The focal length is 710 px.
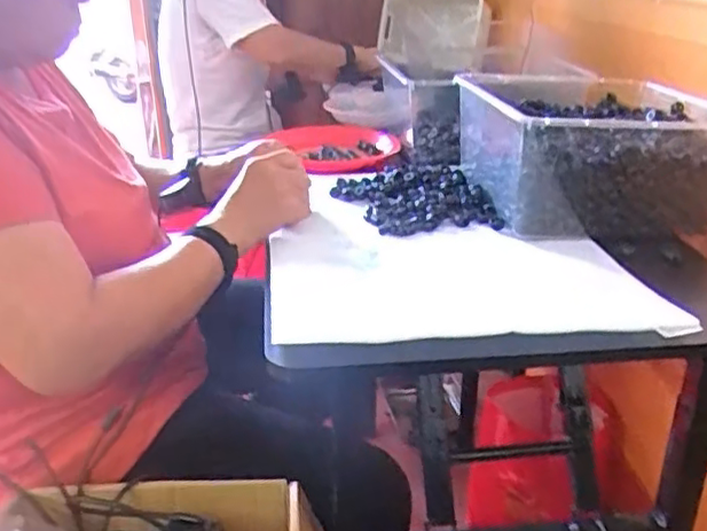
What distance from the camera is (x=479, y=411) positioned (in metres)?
1.397

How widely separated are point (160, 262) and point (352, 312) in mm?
241

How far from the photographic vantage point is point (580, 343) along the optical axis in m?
0.622

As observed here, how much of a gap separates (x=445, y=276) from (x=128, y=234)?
39.0 cm

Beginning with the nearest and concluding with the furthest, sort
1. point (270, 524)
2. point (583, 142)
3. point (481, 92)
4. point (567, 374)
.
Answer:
point (270, 524) → point (567, 374) → point (583, 142) → point (481, 92)

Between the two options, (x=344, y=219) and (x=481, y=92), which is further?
(x=481, y=92)

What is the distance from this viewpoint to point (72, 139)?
0.794 metres

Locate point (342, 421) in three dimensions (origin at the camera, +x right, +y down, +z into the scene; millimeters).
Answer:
(-14, 192, 874)

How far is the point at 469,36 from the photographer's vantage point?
6.684ft

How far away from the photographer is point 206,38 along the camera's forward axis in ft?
5.544

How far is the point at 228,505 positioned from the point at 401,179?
1.647 feet

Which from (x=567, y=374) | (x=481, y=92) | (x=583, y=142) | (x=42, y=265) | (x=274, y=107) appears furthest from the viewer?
(x=274, y=107)

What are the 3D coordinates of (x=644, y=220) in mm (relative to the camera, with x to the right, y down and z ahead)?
(349, -54, 852)

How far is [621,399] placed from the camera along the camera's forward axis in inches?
54.44

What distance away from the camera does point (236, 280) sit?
34.06 inches

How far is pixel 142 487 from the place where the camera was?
0.702 m

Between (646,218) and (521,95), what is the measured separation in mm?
316

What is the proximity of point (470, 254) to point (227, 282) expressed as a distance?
11.78 inches

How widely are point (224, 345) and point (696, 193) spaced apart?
24.60 inches

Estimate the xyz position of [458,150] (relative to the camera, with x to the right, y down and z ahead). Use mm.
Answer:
(158, -172, 1064)

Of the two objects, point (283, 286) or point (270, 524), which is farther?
point (283, 286)

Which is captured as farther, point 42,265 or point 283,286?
point 283,286

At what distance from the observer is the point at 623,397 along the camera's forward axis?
1380mm
